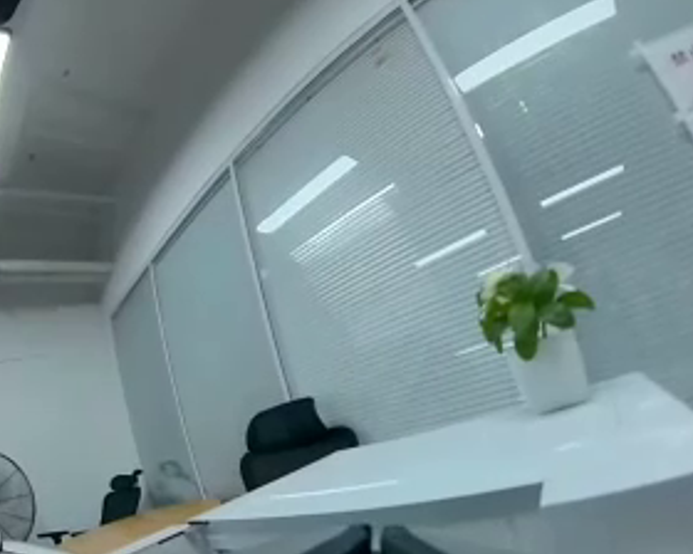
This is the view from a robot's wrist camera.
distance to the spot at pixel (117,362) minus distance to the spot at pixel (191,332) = 90.3 cm
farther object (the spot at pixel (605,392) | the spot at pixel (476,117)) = The spot at pixel (476,117)
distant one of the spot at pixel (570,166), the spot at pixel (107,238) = The spot at pixel (107,238)
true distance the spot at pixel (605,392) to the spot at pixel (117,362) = 356.9 cm
